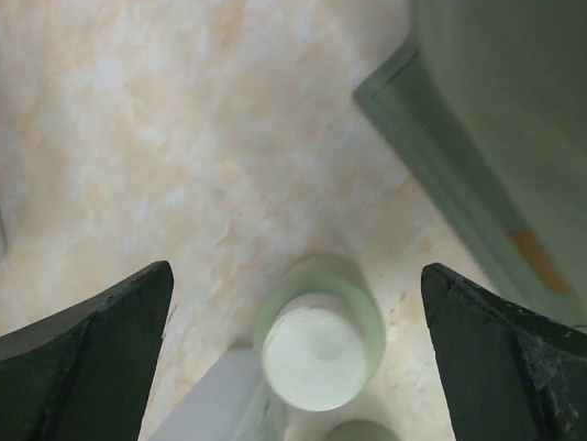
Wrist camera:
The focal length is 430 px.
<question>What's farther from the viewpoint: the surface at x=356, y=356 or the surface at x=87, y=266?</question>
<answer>the surface at x=87, y=266</answer>
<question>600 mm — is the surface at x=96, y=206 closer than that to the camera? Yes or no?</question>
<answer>yes</answer>
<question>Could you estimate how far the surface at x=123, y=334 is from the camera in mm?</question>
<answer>about 110 mm</answer>
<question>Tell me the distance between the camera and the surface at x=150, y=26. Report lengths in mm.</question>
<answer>about 358 mm</answer>
